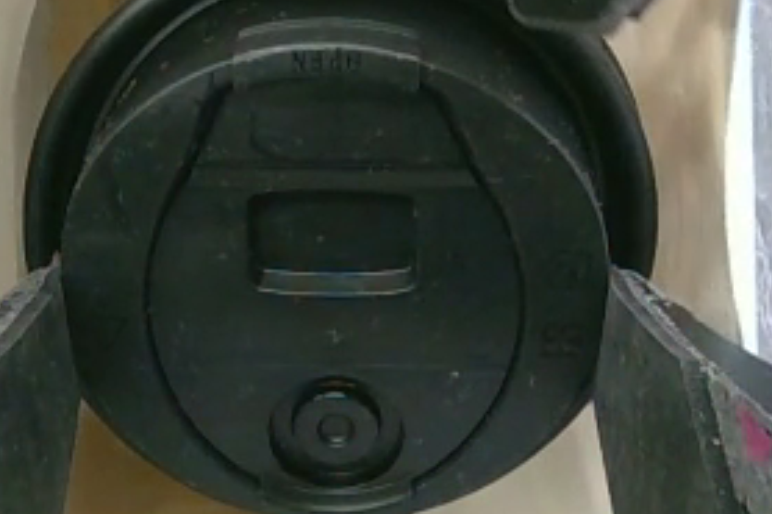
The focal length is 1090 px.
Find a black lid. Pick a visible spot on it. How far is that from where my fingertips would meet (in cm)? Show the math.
Where the fingertips would meet: pixel (339, 304), depth ≈ 14.9 cm
Black lid: pixel (337, 198), depth ≈ 13.5 cm
Ahead = object depth - fingertip depth = 13.5 - 14.9 = -1.4 cm
Right of the fingertips ≈ 0.0 cm
Down from the fingertips ≈ -1.5 cm
Straight-line distance = √(ahead² + right² + down²) = √((-1.4)² + 0.0² + (-1.5)²) = 2.1 cm
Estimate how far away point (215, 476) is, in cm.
14.9
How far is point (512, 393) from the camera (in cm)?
14.4
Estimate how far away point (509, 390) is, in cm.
14.4
